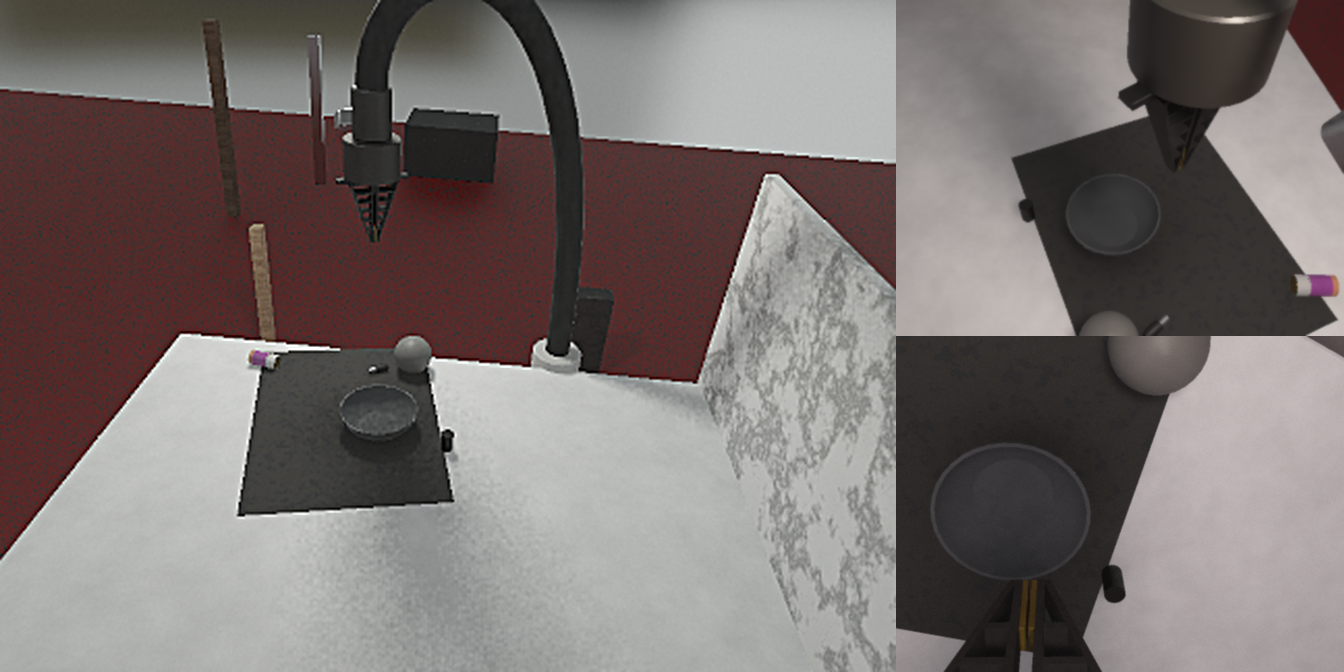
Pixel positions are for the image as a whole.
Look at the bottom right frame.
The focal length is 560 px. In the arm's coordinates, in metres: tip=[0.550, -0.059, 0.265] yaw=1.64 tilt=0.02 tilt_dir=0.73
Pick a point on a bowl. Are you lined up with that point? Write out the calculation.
Bowl: pixel (1010, 510)
Where the gripper would land: (1042, 356)
Offset right in the picture ~ -0.032 m
Offset up in the picture ~ -0.127 m
Picture right, in the arm's axes = (cos(yaw), sin(yaw)) = (cos(1.64), sin(1.64)) = (-0.069, 0.998)
Picture up, in the arm's axes = (-sin(yaw), cos(yaw)) = (-0.998, -0.069)
Move = offset right * picture right + offset up * picture up = -0.032 * (-0.069, 0.998) + (-0.127) * (-0.998, -0.069) = (0.129, -0.023) m
Goal = tip + move = (0.550, -0.059) + (0.129, -0.023) = (0.679, -0.082) m
Distance to move = sqrt(0.129**2 + (-0.023)**2) = 0.131 m
Lined up (within 0.02 m)? 0.131 >= 0.02, so no
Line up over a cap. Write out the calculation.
Cap: pixel (1112, 583)
Where the gripper would land: (1042, 356)
Offset right in the picture ~ 0.053 m
Offset up in the picture ~ -0.187 m
Picture right, in the arm's axes = (cos(yaw), sin(yaw)) = (cos(1.64), sin(1.64)) = (-0.069, 0.998)
Picture up, in the arm's axes = (-sin(yaw), cos(yaw)) = (-0.998, -0.069)
Move = offset right * picture right + offset up * picture up = 0.053 * (-0.069, 0.998) + (-0.187) * (-0.998, -0.069) = (0.183, 0.066) m
Goal = tip + move = (0.550, -0.059) + (0.183, 0.066) = (0.733, 0.007) m
Distance to move = sqrt(0.183**2 + 0.066**2) = 0.195 m
Lined up already (within 0.02 m)? 0.195 >= 0.02, so no
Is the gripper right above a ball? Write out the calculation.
Ball: pixel (1158, 361)
Where the gripper would land: (1042, 356)
Offset right in the picture ~ 0.072 m
Offset up in the picture ~ 0.013 m
Picture right, in the arm's axes = (cos(yaw), sin(yaw)) = (cos(1.64), sin(1.64)) = (-0.069, 0.998)
Picture up, in the arm's axes = (-sin(yaw), cos(yaw)) = (-0.998, -0.069)
Move = offset right * picture right + offset up * picture up = 0.072 * (-0.069, 0.998) + 0.013 * (-0.998, -0.069) = (-0.018, 0.071) m
Goal = tip + move = (0.550, -0.059) + (-0.018, 0.071) = (0.532, 0.012) m
Distance to move = sqrt((-0.018)**2 + 0.071**2) = 0.073 m
Lined up (within 0.02 m)? 0.073 >= 0.02, so no
